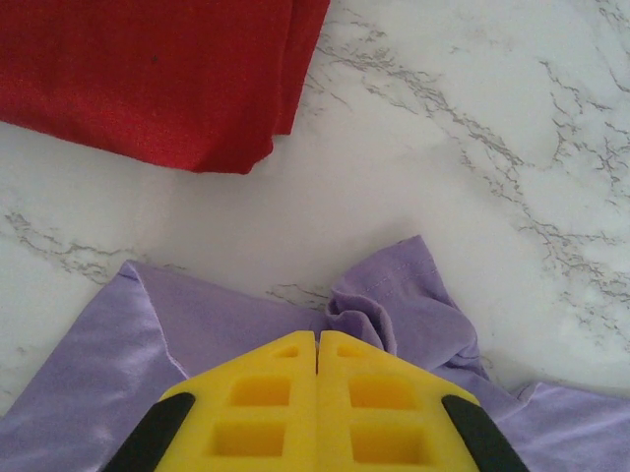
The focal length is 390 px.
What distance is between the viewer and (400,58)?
0.189 meters

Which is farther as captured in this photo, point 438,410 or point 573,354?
point 573,354

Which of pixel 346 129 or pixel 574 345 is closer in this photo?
pixel 346 129

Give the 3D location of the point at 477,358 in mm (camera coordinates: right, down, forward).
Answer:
(86, 65, 201)

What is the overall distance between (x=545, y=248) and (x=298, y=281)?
0.453ft

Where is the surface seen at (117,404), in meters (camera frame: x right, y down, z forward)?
(-0.094, 0.082, 0.183)

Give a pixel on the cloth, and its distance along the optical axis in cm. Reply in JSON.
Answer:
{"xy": [404, 306], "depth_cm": 19.1}

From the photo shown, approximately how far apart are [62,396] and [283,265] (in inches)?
4.71

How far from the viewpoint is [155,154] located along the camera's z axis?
14.8 centimetres

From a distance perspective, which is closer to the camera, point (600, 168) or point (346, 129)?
point (346, 129)

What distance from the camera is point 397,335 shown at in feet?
0.615

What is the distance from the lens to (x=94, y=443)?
183mm

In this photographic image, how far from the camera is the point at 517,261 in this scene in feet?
0.687

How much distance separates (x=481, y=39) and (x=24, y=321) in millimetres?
259

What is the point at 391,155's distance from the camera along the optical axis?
0.193 metres

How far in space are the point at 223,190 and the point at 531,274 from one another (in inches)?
6.72

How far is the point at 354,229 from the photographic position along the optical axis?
19.4 centimetres

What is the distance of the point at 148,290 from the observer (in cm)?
17.3
